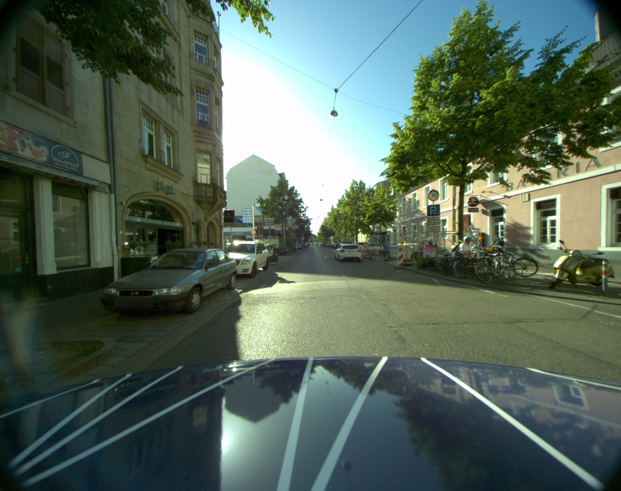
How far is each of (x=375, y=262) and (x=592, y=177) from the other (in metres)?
11.1

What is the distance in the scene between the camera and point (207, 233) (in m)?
16.9

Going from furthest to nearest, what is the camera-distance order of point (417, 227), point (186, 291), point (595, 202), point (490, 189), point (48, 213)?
point (417, 227) > point (490, 189) > point (595, 202) > point (48, 213) > point (186, 291)

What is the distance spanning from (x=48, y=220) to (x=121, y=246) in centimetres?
227

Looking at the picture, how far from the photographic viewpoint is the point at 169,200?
1078 centimetres

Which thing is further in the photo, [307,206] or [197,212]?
[307,206]

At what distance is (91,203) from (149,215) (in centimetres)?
851

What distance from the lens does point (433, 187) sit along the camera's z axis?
886 inches

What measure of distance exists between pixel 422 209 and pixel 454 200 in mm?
5576

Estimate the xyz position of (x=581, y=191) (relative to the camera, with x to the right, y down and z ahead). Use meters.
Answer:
(12.46, -2.58, 10.09)

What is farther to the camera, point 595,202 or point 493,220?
point 493,220

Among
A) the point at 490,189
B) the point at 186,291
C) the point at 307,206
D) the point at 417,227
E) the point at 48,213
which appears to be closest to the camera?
the point at 186,291

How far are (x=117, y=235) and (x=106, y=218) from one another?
0.67 m

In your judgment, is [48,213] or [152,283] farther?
[48,213]

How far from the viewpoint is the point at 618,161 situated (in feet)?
29.0

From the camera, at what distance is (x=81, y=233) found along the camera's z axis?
273 inches

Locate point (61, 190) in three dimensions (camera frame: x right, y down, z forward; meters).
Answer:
(-7.41, -1.70, 6.45)

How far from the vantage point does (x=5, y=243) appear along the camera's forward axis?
22.9ft

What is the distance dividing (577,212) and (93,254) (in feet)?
64.9

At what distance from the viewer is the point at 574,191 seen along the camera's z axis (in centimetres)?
1035

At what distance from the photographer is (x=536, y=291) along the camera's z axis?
6785mm

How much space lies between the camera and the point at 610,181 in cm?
908

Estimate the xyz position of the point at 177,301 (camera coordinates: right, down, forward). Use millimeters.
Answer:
(-2668, 1055, 4327)
